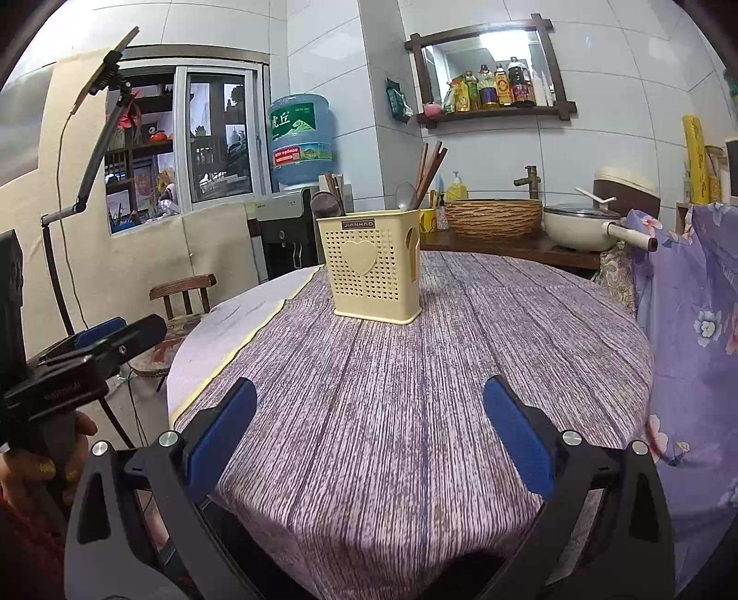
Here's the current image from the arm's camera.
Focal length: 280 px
I need to know: is the pot at (580, 226) nearer the camera than the metal spoon at (405, 196) is? No.
I need to know: is the dark wooden spoon at (325, 203) nearer the camera than the round table at (414, 369) is? No.
I need to know: is the woven basin at (493, 217) nearer the camera than the spot at pixel (254, 157) is? Yes.
I need to know: is the cream perforated utensil holder at (374, 266) nearer the camera than the spot at pixel (198, 108) is? Yes.
